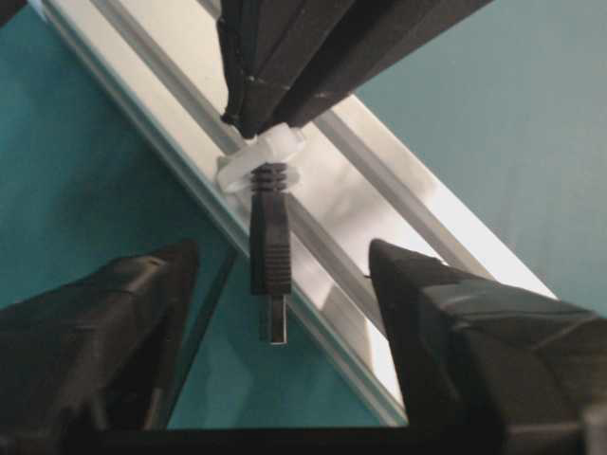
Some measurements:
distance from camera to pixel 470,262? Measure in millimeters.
~170 millimeters
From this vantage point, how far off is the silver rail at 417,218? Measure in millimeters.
~176 millimeters
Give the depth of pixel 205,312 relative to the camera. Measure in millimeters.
~191 millimeters
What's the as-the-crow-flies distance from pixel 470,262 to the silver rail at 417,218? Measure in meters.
~0.02 meters
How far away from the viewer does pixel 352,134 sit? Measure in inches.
~7 inches
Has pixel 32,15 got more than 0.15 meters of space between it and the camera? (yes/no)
yes
